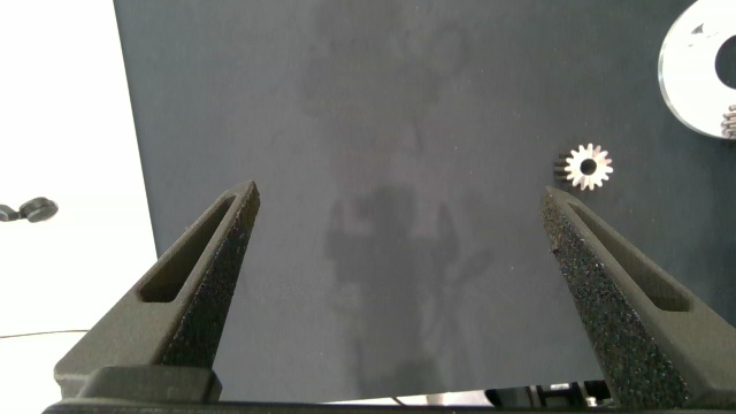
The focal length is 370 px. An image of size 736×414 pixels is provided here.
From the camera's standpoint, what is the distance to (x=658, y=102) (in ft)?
1.160

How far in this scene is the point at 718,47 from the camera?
0.341 meters

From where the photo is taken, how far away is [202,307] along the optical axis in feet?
0.266

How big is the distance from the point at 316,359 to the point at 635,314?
1.206 feet

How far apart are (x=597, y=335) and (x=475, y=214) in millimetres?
288

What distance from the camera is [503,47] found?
1.173 ft

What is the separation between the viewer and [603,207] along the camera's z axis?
36.6cm

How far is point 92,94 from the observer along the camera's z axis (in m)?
0.385

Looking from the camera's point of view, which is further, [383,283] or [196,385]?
[383,283]

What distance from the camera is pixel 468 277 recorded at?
38.0 cm

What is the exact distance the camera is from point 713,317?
2.99 inches

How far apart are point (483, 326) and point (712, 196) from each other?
25.3 cm

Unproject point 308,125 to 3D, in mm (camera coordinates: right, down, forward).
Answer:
(-59, -81, 376)

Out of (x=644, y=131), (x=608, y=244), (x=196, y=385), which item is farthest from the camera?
(x=644, y=131)

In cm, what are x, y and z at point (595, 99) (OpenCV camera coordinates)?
(21.9, -10.3, 35.7)

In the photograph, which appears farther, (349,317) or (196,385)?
(349,317)
